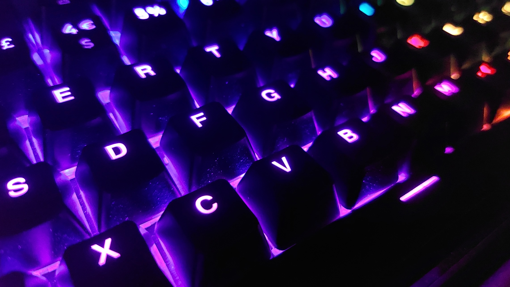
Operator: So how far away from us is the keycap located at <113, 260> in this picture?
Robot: approximately 6.5 cm
